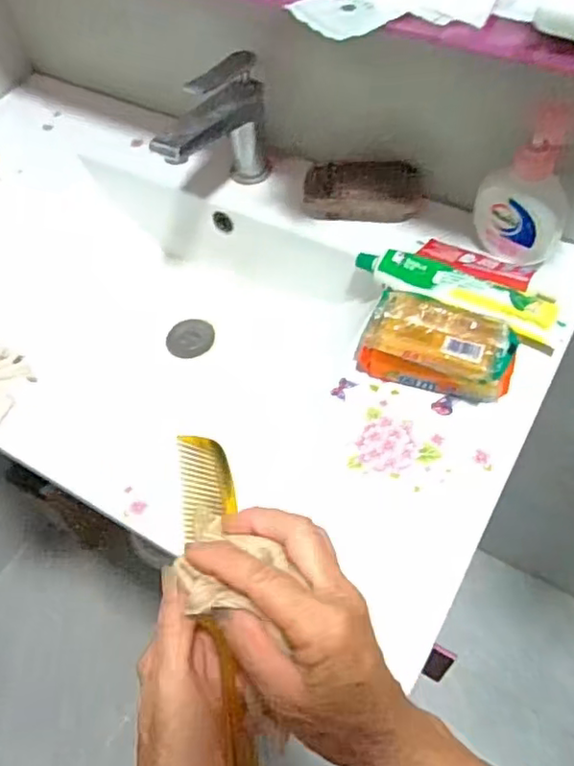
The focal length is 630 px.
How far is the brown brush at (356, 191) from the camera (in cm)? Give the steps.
Edge pixels: (302, 191), (424, 191)
Actual span parallel to the image plane ≈ 13.1 cm
Span in pixels = 424 - 302 = 122 px
Distance from the camera = focal length × actual span / span in pixels = 630 × 13.1 / 122 = 67.6 cm
